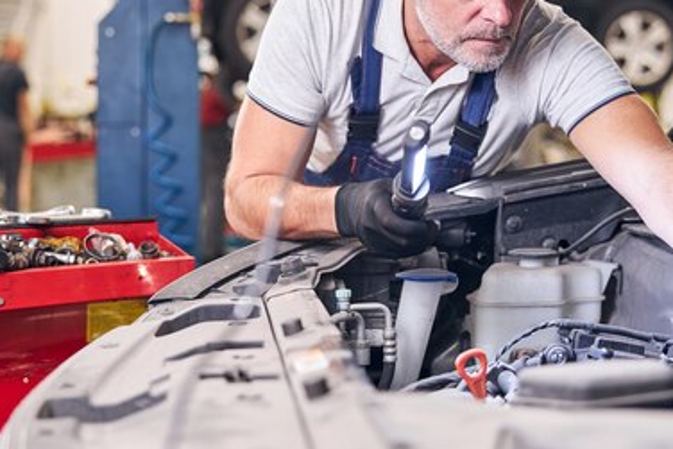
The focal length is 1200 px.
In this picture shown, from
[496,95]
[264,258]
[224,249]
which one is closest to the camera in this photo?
[264,258]

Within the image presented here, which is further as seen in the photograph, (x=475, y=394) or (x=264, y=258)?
(x=264, y=258)

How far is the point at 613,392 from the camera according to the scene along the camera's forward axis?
1.13m

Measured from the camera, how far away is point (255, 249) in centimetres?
202

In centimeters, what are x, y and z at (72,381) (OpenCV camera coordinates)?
(-28, 17, 129)

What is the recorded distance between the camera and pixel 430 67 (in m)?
2.37

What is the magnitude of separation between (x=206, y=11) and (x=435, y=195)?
530 centimetres

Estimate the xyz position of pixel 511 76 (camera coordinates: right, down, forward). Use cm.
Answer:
(34, -29, 234)

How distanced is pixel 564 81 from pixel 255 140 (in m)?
0.61

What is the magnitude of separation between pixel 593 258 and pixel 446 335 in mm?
310

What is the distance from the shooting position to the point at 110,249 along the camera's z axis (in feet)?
8.44

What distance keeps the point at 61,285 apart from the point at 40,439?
1341mm

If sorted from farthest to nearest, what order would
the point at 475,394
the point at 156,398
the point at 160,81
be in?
the point at 160,81 > the point at 475,394 > the point at 156,398

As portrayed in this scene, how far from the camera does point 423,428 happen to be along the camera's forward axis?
3.50 feet

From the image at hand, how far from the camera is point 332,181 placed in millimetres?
2480

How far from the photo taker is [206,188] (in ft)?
22.8

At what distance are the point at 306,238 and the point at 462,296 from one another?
305 mm

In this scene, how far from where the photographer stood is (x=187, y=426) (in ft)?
3.62

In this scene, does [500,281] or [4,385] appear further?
[4,385]

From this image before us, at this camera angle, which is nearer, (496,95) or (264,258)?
(264,258)

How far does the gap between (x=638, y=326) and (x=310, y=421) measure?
110cm

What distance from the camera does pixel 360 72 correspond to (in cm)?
233

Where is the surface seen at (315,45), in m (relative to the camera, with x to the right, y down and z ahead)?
(-0.04, -0.35, 2.34)
